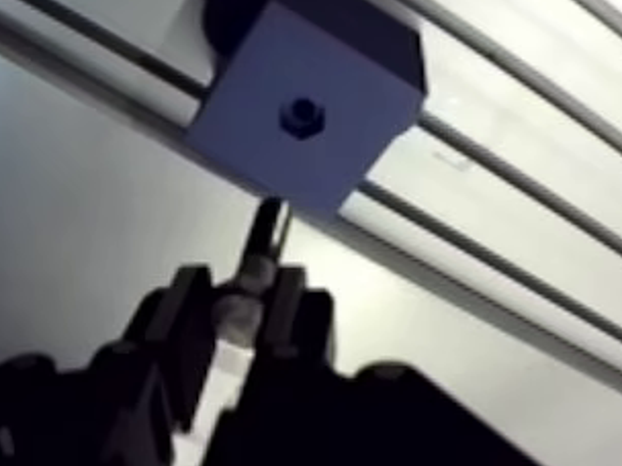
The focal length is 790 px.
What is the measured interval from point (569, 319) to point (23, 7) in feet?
1.19

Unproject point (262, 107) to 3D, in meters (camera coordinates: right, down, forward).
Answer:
(-0.020, -0.051, 0.319)

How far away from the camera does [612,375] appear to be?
1.580 ft

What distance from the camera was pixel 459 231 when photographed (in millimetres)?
436

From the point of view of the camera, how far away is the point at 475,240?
0.44m

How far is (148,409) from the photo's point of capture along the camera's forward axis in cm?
13.1

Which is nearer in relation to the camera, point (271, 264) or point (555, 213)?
point (271, 264)

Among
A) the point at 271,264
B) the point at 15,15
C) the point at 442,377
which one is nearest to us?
the point at 271,264

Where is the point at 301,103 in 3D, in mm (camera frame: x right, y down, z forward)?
(-4, -55, 329)

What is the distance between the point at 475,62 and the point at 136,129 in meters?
0.17

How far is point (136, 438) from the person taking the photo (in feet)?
0.40

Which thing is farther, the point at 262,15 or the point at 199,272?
the point at 262,15

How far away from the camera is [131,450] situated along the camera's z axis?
118mm

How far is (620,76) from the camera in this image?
0.37 metres

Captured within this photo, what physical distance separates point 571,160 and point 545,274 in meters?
0.08

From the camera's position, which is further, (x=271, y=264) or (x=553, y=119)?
(x=553, y=119)

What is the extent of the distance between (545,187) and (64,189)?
0.27m

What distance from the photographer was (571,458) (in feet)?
1.71

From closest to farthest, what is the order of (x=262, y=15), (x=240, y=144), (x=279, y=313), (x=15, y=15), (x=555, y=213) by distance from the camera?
(x=279, y=313) → (x=262, y=15) → (x=240, y=144) → (x=15, y=15) → (x=555, y=213)

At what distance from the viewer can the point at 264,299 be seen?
6.81 inches

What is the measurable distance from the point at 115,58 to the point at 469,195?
0.20 metres

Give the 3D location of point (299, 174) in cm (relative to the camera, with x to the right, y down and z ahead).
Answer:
(-0.5, -2.5, 33.6)

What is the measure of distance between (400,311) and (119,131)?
0.19 metres
